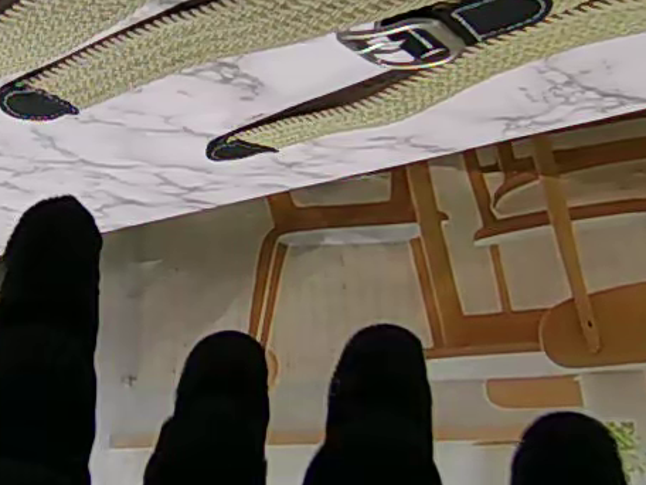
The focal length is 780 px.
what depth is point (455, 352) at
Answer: The depth at point (455, 352) is 25.4 inches.
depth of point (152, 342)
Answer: The camera is separated from point (152, 342) by 28.8 inches.
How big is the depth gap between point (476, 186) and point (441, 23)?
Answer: Relative to point (441, 23), point (476, 186) is further back by 14.5 inches.
